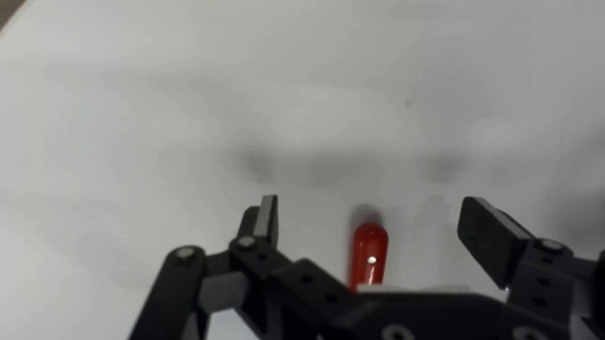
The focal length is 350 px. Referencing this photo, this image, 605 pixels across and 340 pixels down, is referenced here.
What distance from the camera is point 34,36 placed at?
149mm

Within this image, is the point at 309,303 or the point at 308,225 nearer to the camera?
the point at 309,303

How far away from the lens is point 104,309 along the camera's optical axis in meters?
0.188

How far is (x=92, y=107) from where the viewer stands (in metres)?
0.158

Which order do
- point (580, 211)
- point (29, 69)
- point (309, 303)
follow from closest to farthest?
point (309, 303) → point (29, 69) → point (580, 211)

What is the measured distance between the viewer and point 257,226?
128mm

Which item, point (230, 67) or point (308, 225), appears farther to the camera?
point (308, 225)

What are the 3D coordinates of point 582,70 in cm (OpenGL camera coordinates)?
(12.7, 4.5, -15.7)

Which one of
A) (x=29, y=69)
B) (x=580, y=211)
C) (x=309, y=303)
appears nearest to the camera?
(x=309, y=303)

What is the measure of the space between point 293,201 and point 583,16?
15.3 centimetres

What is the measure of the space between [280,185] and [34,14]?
128 mm

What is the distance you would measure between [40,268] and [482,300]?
0.204 metres

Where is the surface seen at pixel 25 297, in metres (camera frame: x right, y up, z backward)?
(-0.146, -0.068, -0.184)

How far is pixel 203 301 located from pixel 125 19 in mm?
121

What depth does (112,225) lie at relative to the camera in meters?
0.174

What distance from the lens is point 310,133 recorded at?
0.536 feet

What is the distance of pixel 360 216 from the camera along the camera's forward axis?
6.90 inches

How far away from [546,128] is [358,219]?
99mm

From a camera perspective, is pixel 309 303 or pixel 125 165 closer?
pixel 309 303

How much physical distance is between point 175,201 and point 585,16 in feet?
0.673

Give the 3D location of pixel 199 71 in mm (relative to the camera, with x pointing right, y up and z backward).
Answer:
(-45, 44, -155)

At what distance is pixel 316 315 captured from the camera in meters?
0.081

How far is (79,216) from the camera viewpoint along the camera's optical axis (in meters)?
0.172
